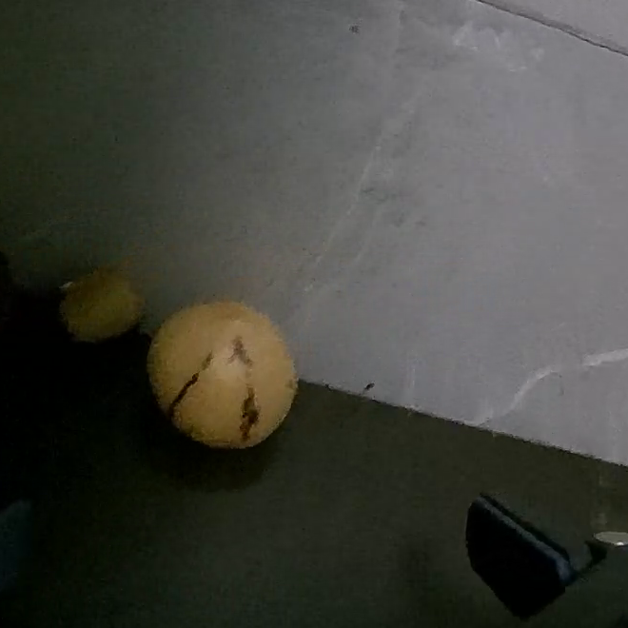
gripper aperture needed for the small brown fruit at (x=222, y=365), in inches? 1.5 inches
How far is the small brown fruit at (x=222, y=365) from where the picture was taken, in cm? 19.1 centimeters
